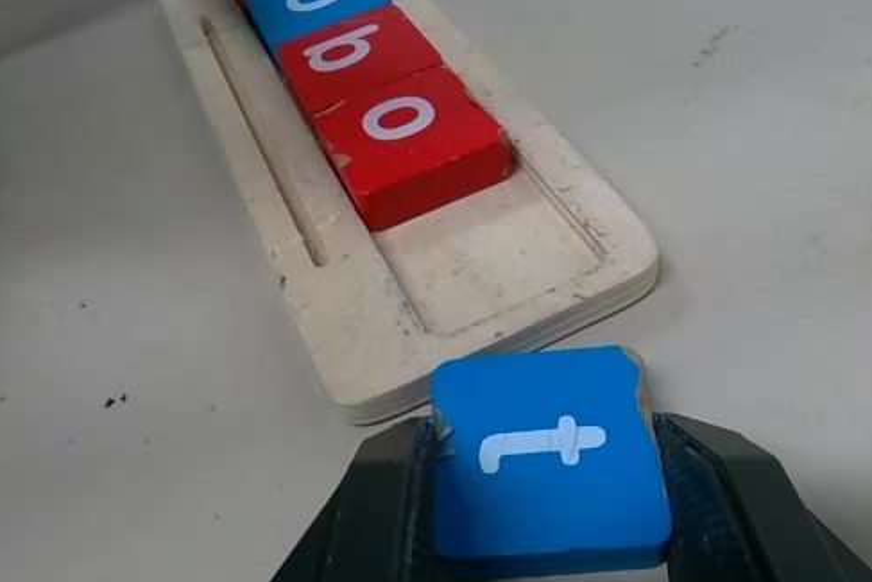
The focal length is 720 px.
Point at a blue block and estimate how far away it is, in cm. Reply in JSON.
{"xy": [548, 468], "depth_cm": 9.2}
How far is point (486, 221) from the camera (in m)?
0.131
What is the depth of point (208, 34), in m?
0.183
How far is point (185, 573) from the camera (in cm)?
10.0
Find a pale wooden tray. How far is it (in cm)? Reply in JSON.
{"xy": [509, 269], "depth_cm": 12.3}
